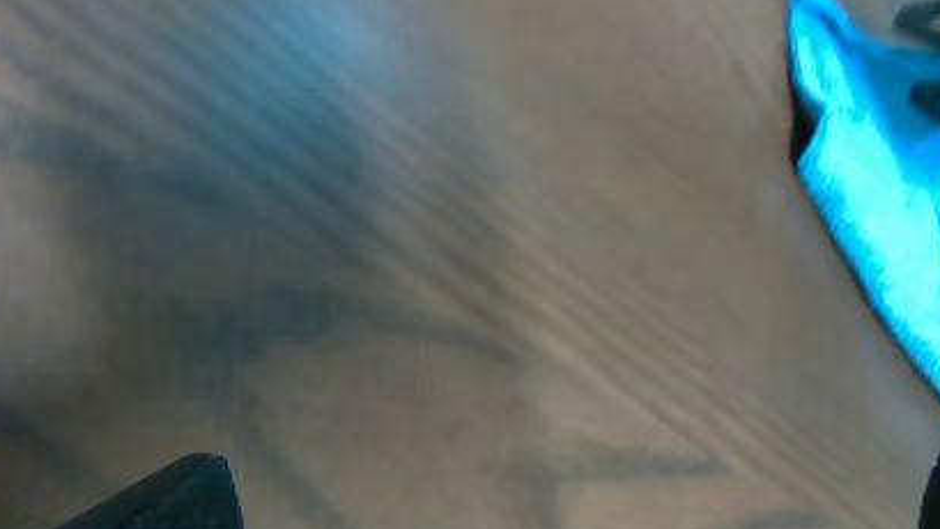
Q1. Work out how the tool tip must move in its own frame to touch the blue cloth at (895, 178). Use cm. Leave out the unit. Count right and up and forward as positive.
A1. 18.5, -9.1, 31.9

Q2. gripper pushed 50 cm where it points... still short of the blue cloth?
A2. no

